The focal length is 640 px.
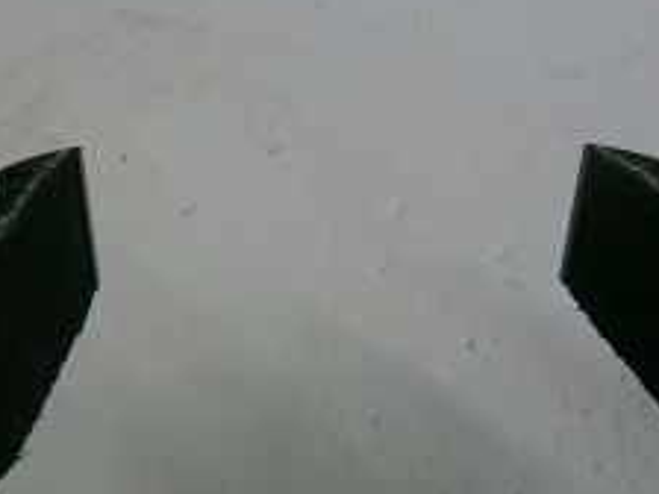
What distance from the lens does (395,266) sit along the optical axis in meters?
0.16

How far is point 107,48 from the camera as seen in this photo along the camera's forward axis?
0.736 feet

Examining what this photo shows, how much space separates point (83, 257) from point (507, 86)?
0.15 m

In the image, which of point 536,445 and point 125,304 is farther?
point 125,304

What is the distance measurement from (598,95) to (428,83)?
51mm

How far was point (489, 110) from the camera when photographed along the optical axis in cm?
19.6

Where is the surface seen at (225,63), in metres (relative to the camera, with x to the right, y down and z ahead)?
(-0.036, -0.063, 0.215)

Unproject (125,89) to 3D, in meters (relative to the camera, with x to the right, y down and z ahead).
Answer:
(-0.069, -0.053, 0.207)

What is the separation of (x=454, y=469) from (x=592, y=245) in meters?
0.05

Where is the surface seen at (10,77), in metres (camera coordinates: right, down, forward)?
(-0.112, -0.059, 0.213)

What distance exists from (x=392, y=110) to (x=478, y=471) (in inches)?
4.39

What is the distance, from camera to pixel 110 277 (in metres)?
0.15

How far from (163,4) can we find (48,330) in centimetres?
19.3

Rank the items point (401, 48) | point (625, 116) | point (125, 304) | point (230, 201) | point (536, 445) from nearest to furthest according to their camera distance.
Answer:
point (536, 445), point (125, 304), point (230, 201), point (625, 116), point (401, 48)

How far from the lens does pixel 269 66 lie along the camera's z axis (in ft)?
0.70

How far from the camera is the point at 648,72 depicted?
207mm

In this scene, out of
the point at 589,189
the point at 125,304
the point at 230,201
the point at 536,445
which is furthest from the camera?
the point at 230,201

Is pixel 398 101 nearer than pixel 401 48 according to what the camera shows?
Yes

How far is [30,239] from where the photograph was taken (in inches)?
3.30

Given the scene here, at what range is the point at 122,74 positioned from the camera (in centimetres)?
21.2

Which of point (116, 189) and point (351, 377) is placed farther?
point (116, 189)

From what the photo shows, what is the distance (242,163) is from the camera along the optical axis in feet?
0.59
